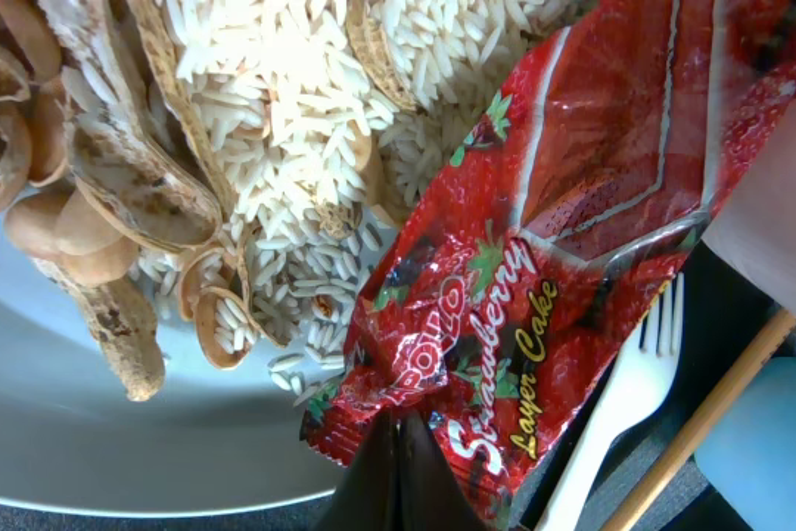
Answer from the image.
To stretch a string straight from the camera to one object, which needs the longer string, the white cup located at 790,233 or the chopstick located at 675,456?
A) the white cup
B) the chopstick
B) the chopstick
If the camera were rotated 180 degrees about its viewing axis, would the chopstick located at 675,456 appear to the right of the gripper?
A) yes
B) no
B) no
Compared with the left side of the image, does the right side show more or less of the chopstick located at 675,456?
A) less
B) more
B) more
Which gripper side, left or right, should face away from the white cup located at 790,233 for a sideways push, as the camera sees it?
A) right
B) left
B) left
